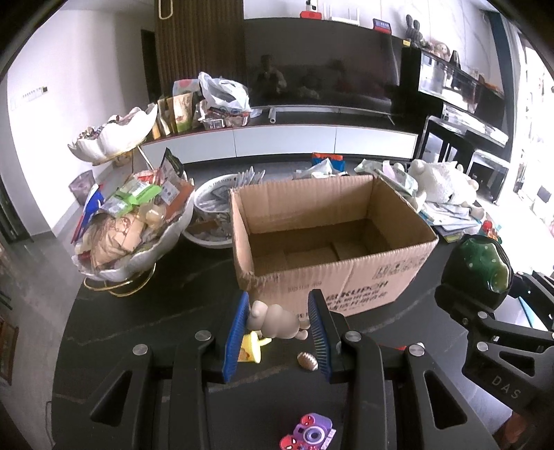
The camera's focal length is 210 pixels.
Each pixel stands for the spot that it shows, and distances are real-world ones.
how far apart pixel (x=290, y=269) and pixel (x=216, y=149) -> Approximately 116.0 cm.
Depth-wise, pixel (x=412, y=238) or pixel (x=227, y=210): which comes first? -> Pixel (x=412, y=238).
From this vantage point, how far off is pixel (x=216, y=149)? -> Approximately 123.5 cm.
